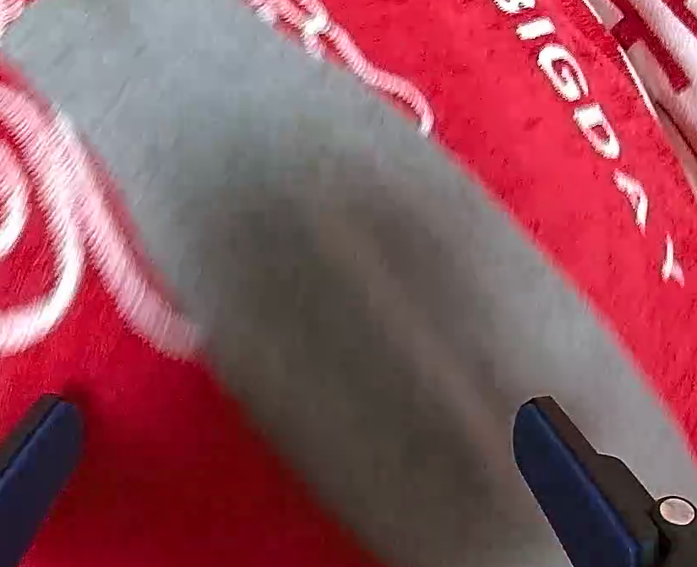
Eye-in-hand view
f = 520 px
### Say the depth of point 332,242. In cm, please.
About 13.8 cm

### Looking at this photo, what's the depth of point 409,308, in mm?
About 143 mm

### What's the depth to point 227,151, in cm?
About 13.5 cm

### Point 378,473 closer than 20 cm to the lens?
Yes

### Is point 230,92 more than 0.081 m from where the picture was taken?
Yes

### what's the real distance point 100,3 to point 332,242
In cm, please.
About 10.6 cm

